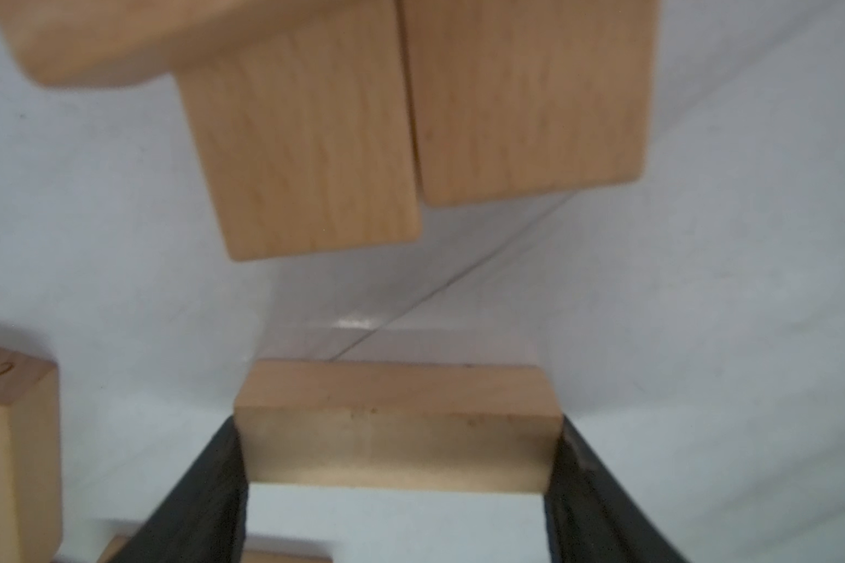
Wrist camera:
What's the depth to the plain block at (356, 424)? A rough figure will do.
roughly 8 centimeters

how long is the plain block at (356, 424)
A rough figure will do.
roughly 7 centimeters

